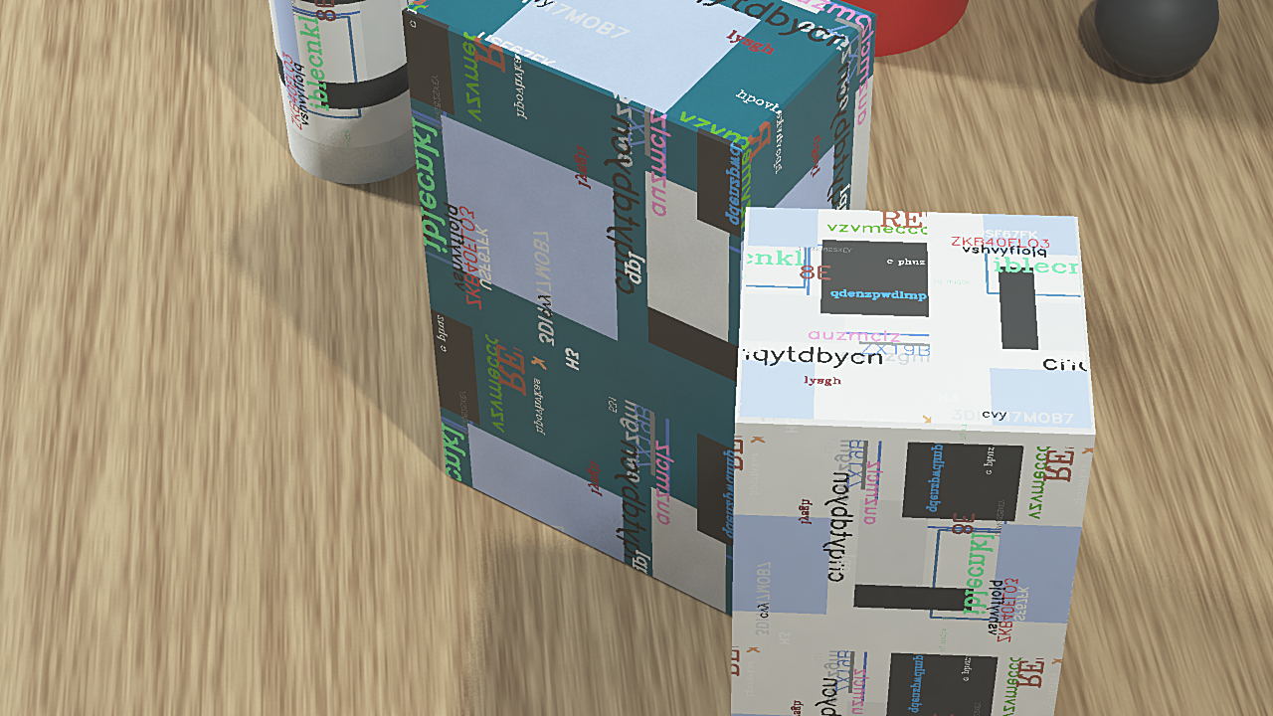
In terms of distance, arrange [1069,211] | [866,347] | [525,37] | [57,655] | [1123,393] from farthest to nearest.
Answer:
[1069,211] → [1123,393] → [57,655] → [525,37] → [866,347]

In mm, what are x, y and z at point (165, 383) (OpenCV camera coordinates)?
(-138, 7, 781)

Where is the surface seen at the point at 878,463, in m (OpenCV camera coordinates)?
(0.046, 0.020, 0.503)

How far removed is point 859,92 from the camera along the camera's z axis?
0.645 meters

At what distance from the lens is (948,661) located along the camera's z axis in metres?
0.543

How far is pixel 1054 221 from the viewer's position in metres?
0.536

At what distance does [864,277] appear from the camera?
0.525 m

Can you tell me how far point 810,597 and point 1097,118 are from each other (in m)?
0.370

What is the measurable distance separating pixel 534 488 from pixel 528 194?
10.8 cm

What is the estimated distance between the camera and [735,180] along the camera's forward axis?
60.7 centimetres

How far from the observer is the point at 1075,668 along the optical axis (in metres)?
0.700

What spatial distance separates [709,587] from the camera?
711 millimetres

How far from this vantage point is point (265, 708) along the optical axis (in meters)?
0.694

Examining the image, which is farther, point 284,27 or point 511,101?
point 284,27

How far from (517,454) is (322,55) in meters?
0.157

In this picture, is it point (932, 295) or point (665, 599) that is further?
point (665, 599)

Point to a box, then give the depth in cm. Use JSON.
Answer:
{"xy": [618, 243], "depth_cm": 64.5}

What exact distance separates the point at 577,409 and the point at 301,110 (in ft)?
0.603
